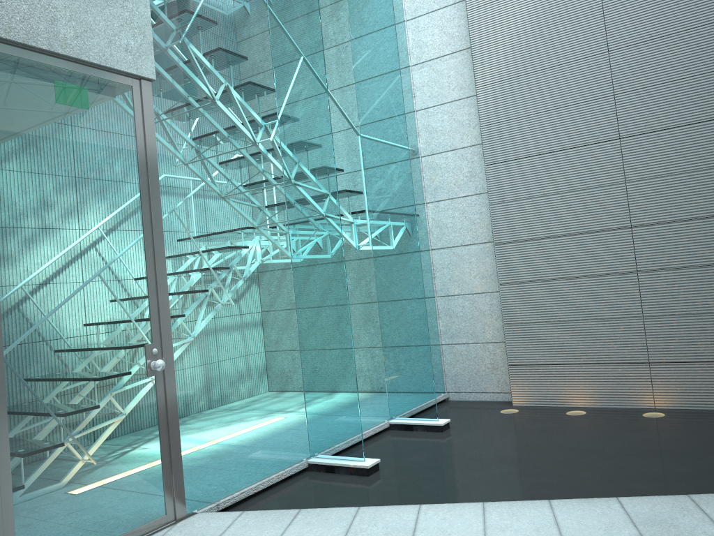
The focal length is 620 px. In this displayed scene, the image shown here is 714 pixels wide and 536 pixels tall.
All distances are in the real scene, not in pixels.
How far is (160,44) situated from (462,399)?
3590mm

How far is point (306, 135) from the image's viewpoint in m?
3.63

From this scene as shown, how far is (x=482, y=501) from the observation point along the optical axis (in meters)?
2.81

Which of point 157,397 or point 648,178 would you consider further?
point 648,178

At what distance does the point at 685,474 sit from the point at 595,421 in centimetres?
112

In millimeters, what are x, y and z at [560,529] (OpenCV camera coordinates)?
(754, 1045, 2285)

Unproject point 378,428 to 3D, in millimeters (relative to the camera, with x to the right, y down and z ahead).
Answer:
(150, 1243, 4233)

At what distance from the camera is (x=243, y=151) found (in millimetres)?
3458

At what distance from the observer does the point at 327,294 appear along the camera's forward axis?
355cm

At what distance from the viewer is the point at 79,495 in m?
2.42

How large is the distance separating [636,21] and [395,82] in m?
1.70

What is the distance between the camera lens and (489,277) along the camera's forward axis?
5006 mm

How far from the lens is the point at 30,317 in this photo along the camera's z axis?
235 cm

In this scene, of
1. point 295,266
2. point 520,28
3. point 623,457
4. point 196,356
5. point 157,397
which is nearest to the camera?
point 157,397

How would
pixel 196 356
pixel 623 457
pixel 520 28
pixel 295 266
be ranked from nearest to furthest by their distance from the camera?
pixel 196 356 < pixel 623 457 < pixel 295 266 < pixel 520 28

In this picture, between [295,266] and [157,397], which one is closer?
[157,397]

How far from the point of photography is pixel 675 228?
13.5ft

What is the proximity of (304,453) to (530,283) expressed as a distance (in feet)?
7.02

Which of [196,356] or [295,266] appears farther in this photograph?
[295,266]

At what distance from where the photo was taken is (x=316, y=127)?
11.8 feet

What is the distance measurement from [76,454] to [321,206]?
5.89 ft

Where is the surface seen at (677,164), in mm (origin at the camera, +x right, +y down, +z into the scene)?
(2132, -546, 4112)

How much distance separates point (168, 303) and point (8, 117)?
3.37 ft
